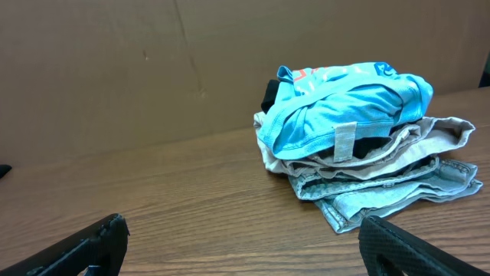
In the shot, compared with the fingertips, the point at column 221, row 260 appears lower.
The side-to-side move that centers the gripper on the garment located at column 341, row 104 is 11.9cm to the right.
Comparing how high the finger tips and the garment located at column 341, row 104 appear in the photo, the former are lower.
